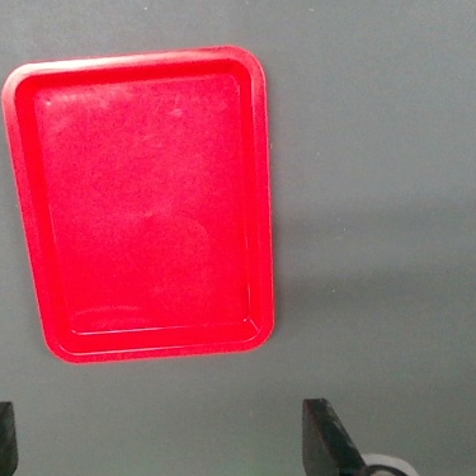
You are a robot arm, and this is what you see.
find the forward offset of the red tray at pixel (141, 168) from the fingertips along the approach axis
I need it in inches. Answer: 15.1 in
How far does the red tray at pixel (141, 168) sit to either side of the jaws, in inches? Answer: 1.8 in left
